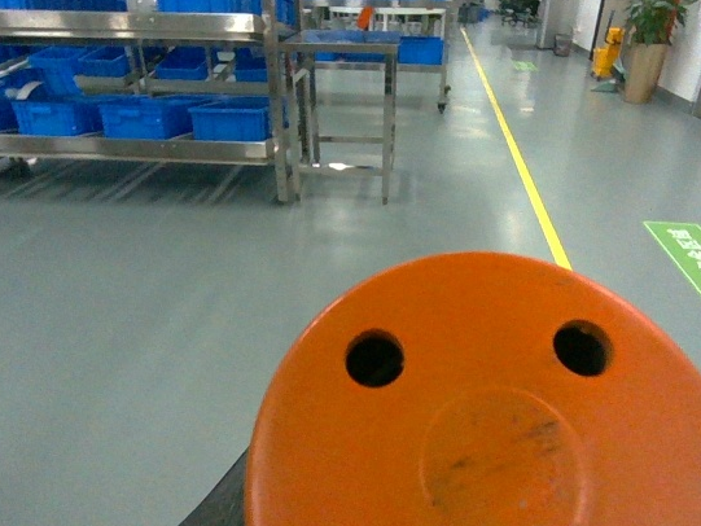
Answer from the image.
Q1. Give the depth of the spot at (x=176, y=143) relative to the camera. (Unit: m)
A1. Roughly 2.486 m from the viewpoint.

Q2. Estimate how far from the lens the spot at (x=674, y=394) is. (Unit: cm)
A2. Somewhere near 7.2 cm.

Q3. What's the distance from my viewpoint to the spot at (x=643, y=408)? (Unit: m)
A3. I'd estimate 0.072 m.

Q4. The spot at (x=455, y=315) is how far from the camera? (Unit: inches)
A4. 3.3 in or so.

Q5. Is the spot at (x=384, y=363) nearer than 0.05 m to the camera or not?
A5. nope

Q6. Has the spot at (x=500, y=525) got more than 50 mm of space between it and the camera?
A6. yep

